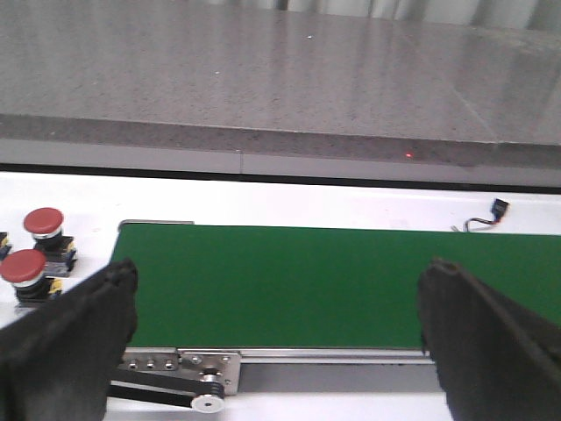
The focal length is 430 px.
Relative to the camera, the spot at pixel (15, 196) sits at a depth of 580 mm.
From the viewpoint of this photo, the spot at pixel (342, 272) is 437 mm away.
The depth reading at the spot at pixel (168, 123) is 586 mm.
